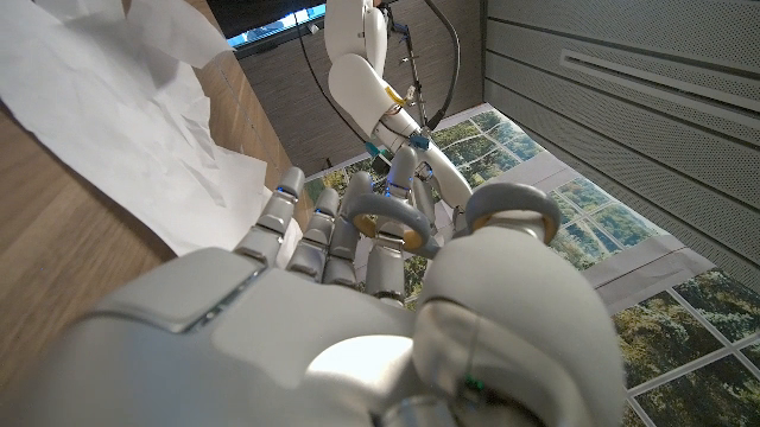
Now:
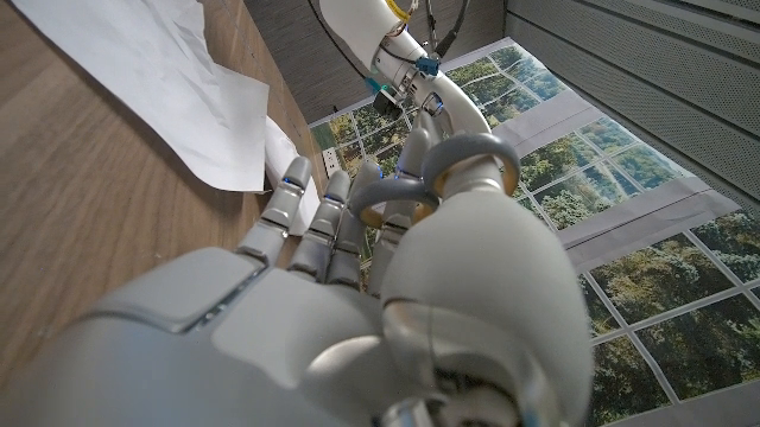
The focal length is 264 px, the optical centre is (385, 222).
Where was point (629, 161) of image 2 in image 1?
[607, 220]
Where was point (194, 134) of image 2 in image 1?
[191, 223]
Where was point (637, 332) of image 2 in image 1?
[637, 398]
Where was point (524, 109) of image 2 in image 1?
[506, 168]
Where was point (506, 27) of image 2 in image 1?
[485, 92]
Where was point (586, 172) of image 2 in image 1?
[568, 229]
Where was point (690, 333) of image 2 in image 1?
[690, 399]
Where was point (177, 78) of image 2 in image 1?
[180, 170]
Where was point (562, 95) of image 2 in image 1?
[539, 156]
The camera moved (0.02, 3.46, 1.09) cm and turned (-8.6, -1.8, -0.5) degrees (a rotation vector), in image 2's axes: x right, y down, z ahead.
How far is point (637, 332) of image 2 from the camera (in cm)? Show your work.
Match in image 1: (637, 398)
Lens distortion: small, but non-square pixels can throw off triangulation
Depth by eye ≈ 49.7 cm
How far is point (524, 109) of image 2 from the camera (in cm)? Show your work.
Match in image 1: (506, 168)
Lens distortion: small, but non-square pixels can throw off triangulation
Depth by eye ≈ 84.9 cm
